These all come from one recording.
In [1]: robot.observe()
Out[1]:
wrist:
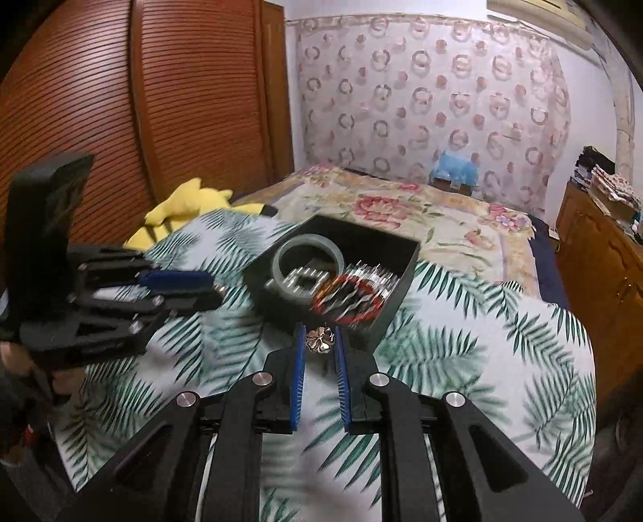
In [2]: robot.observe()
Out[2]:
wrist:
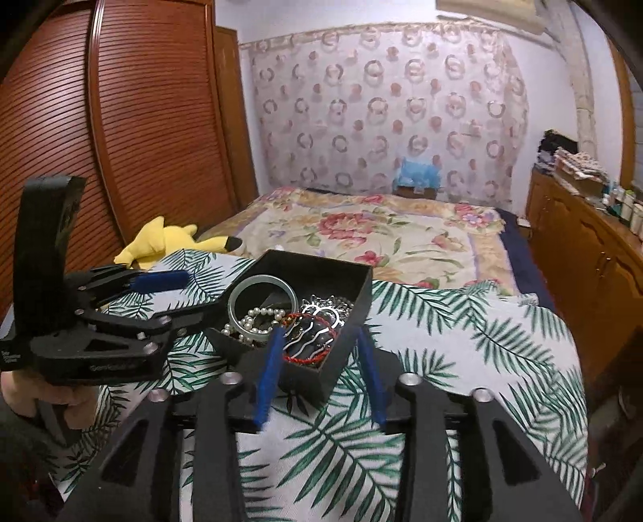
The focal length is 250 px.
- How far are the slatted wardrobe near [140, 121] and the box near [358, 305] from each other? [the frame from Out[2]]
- 44.3 inches.
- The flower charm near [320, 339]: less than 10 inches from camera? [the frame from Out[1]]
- Yes.
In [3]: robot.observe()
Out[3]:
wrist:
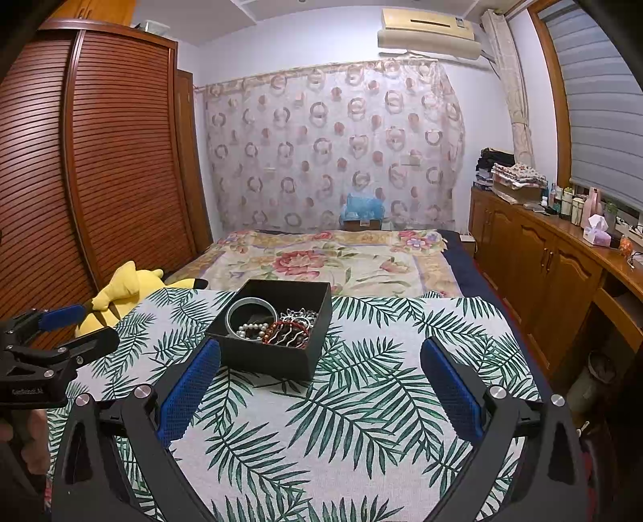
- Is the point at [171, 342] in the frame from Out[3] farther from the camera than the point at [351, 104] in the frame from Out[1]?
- No.
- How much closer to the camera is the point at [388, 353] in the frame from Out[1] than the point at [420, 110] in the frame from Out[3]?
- 54.8 inches.
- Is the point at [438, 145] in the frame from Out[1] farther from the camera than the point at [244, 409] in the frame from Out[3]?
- Yes.
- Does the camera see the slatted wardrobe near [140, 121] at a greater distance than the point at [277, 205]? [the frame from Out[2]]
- No.
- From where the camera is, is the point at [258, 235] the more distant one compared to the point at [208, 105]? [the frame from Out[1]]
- No.
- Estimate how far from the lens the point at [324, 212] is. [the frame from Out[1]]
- 41.8 inches.
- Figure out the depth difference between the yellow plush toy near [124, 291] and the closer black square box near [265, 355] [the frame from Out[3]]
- 13.7 inches.
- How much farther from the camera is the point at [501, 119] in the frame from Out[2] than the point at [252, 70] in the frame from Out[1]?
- 10.0 inches.
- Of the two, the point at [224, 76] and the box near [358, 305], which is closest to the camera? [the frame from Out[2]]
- The box near [358, 305].
